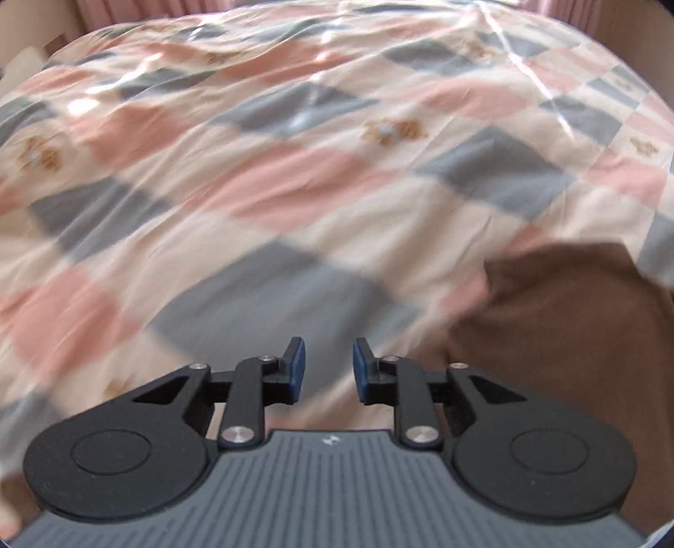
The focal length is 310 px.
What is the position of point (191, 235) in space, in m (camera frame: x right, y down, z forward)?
(-0.127, -0.032, 0.264)

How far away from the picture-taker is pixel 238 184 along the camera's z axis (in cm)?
29.4

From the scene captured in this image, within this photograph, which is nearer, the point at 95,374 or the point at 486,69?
the point at 95,374

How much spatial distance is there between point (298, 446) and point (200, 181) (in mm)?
310

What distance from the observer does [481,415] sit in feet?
0.209

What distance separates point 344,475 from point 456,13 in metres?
0.857

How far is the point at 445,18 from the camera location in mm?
496

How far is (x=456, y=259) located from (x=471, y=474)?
22.6 centimetres

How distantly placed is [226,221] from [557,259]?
29.9cm

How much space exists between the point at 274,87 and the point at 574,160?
419 millimetres

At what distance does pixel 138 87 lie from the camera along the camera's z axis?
0.378m

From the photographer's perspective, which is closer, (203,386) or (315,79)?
(203,386)

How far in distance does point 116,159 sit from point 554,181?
21.59 inches

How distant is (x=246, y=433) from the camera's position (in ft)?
0.200

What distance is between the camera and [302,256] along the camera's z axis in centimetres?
24.5

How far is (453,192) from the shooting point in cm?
27.9

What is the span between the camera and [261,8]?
557 mm

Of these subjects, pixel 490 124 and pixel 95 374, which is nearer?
pixel 95 374

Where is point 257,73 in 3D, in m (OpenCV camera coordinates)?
(-0.115, -0.301, 0.403)

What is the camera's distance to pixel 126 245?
0.272 m

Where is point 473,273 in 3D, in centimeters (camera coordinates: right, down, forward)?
(11.8, 0.3, 24.5)

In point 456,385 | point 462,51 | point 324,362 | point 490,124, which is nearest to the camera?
point 456,385

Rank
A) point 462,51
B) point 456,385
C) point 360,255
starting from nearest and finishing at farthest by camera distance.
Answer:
point 456,385
point 360,255
point 462,51
